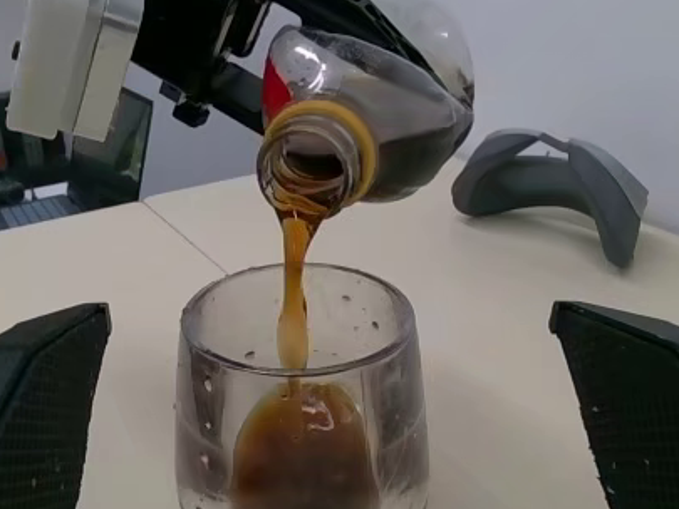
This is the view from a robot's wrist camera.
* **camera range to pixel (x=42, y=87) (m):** 0.16
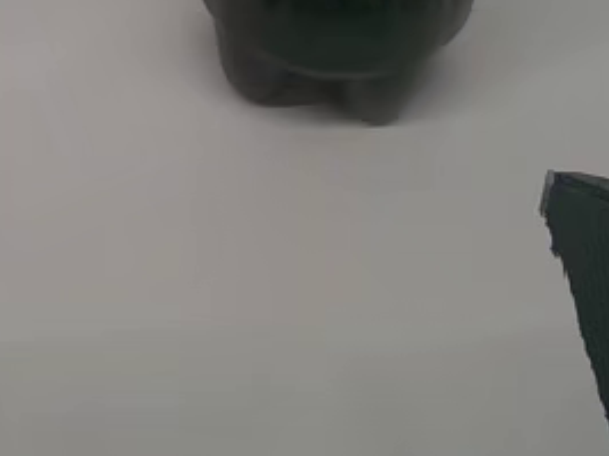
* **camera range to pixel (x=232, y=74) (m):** 0.22
